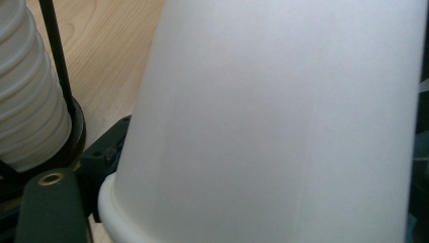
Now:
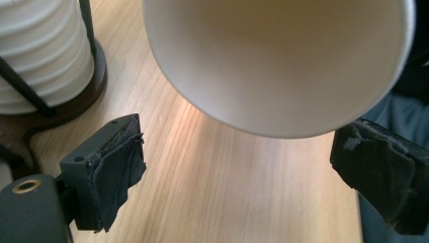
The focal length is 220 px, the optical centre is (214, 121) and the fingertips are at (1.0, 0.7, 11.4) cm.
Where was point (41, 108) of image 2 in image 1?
[9, 177]
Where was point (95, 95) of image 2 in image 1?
[72, 155]
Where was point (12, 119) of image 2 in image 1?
out of view
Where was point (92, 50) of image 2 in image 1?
[70, 110]
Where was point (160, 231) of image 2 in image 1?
out of view
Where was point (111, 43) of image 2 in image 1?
[91, 102]
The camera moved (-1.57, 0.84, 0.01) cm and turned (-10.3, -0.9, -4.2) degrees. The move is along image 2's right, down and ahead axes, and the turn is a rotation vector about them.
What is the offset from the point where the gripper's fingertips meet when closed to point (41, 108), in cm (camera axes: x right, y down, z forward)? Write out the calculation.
In image 1: (9, 177)
Lens distortion: small
Without the rotation = (9, 177) rotated by (10.3, 0.9, 4.2) degrees = (18, 122)
Parallax in x = 18 - 41 = -23 px
Pixels from centre = 18 - 214 = -196 px
Depth = (focal length × move right - pixels from centre × move ahead) / parallax = (220 × (-1.57) - (-196) × 0.01) / (-23) = (-345.4 - (-1.96)) / (-23) = -343.44 / (-23) = 14.9 cm
Right of the camera = (x - centre x) × depth / focal length = (41 - 214) × 14.9 / 220 = -11.7 cm
Down from the camera = (y - centre y) × depth / focal length = (108 - 121) × 14.9 / 220 = -0.9 cm
From the fingertips = (right, down, depth) - fingertips = (-11.7, -0.9, 14.9) - (1.0, 0.7, 11.4) = (-12.7, -1.6, 3.5) cm
Would the fingertips close on that exact spot? no
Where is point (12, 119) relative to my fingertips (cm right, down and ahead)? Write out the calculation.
In image 1: out of view, so can't triangulate
Estimated depth ≈ 14.8 cm
Right of the camera = (x - centre x) × depth / focal length = (12 - 214) × 14.8 / 220 = -13.6 cm
Down from the camera = (y - centre y) × depth / focal length = (119 - 121) × 14.8 / 220 = -0.1 cm
From the fingertips = (right, down, depth) - fingertips = (-13.6, -0.1, 14.8) - (1.0, 0.7, 11.4) = (-14.6, -0.8, 3.4) cm
Would the fingertips close on that exact spot? no
